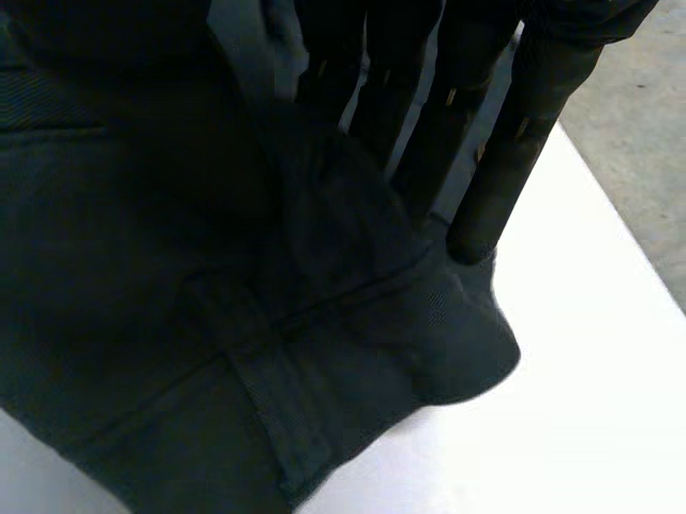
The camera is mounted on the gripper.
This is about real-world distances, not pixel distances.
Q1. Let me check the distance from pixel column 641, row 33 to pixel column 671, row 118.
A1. 5.0 in

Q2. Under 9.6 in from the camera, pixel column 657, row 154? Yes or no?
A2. No

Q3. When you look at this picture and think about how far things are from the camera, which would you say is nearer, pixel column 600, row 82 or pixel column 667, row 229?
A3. Pixel column 667, row 229

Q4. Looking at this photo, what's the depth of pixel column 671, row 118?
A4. 19.6 in

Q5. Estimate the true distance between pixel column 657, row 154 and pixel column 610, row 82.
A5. 4.9 in

